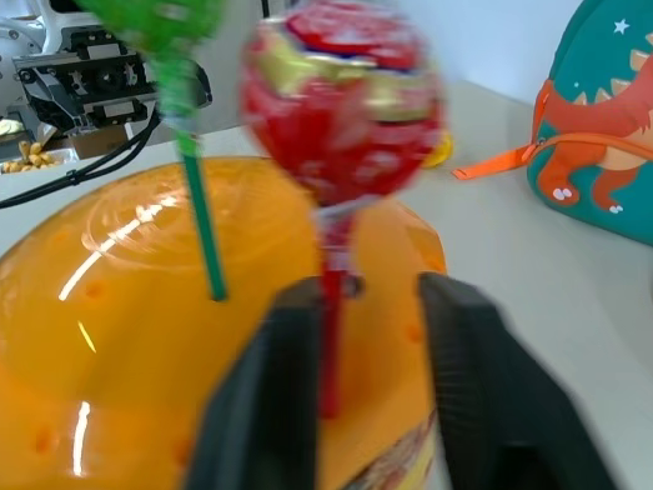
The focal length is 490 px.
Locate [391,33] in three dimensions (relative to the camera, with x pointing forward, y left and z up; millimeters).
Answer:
(93, -12, 40)

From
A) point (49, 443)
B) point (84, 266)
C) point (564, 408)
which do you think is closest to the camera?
point (564, 408)

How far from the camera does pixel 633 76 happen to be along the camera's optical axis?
0.49 meters

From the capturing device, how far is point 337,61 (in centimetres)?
8.6

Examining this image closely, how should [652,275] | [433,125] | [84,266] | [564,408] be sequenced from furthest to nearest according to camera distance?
[652,275] → [84,266] → [433,125] → [564,408]

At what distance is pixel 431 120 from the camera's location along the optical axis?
0.292 feet

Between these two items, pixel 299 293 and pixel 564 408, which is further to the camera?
pixel 299 293

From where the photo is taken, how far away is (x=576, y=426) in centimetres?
6.2

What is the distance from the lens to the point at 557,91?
0.54 metres

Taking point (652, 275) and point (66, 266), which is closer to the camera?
point (66, 266)

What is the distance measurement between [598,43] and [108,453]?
1.903 ft

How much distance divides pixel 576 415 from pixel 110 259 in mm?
125

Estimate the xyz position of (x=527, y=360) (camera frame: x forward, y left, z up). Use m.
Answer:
(0.070, -0.029, -0.017)

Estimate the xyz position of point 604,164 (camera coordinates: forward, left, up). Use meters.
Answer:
(0.513, -0.296, 0.086)

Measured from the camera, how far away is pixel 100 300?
0.13 meters

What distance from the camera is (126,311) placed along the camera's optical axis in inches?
5.05

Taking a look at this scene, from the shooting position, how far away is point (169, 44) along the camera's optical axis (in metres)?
0.10

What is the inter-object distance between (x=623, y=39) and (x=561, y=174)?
0.14 meters

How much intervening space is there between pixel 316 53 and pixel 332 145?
17 mm

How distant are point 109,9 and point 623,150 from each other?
0.54 meters

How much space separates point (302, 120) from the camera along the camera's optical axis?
8.5 centimetres

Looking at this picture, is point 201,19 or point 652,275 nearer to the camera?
point 201,19

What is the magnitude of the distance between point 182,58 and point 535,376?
90 mm
